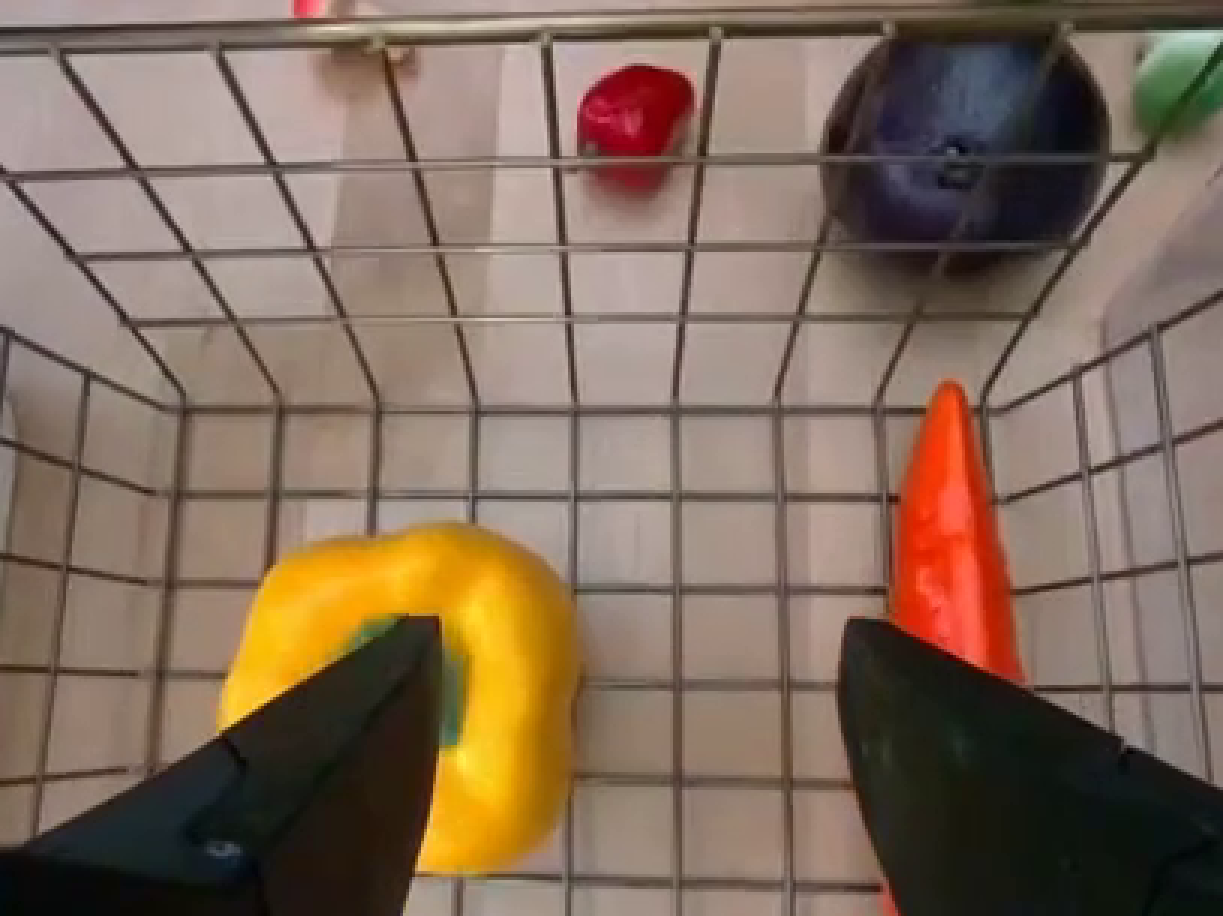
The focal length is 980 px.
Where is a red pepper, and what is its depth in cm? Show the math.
Position in the image: (951, 560)
Endpoints: (897, 545), (995, 529)
Size in pixels = √((995 − 897)² + (545 − 529)²) = 99 px
Actual size ≈ 2.3 cm
Depth = focal length × actual size / size in pixels = 980 × 2.3 / 99 = 22.8 cm
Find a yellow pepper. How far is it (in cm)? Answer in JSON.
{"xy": [449, 572], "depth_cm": 19.8}
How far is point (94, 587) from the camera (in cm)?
27.6
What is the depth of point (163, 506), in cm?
28.0
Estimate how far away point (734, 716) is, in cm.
25.8
